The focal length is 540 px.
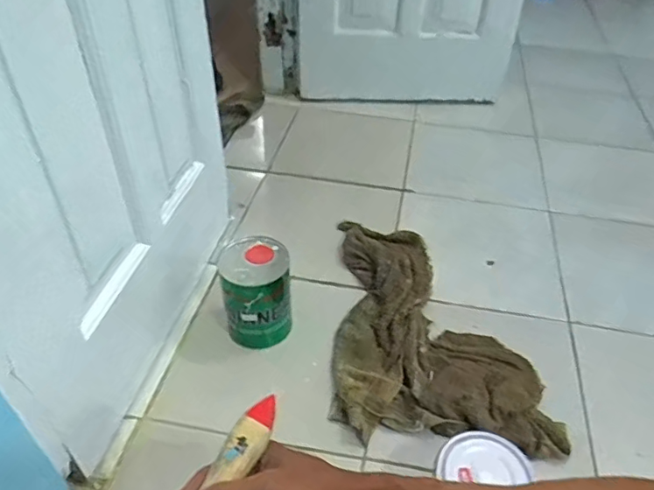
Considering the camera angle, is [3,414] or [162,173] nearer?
[3,414]

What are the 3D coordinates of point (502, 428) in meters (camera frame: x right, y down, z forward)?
(0.230, 0.241, 0.696)

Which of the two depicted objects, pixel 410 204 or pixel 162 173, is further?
pixel 410 204

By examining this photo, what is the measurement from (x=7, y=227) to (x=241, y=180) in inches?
27.17

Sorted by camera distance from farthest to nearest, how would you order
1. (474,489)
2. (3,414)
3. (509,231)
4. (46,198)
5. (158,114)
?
1. (509,231)
2. (158,114)
3. (46,198)
4. (3,414)
5. (474,489)

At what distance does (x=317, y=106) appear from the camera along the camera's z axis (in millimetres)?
1377

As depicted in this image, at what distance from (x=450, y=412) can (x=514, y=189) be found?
2.358 feet

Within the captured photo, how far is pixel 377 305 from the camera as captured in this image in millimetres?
842

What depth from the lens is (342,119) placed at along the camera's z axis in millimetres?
1390

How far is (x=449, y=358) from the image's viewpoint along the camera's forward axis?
77.4cm

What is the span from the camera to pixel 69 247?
557 millimetres

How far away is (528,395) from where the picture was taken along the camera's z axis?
0.750 meters

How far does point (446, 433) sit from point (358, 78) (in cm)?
92.8

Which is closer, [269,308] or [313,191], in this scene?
[269,308]

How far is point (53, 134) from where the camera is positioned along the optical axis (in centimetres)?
50.5

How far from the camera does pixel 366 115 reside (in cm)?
136.6

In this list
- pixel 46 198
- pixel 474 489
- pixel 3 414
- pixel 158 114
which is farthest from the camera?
pixel 158 114

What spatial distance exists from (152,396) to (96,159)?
1.122ft

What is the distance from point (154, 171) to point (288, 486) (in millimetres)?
483

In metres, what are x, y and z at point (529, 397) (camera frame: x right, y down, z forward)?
(0.286, 0.216, 0.747)

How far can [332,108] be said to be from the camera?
1.374m

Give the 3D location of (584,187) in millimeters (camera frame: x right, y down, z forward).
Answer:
(599, -134, 1224)

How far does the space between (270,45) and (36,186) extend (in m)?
0.951
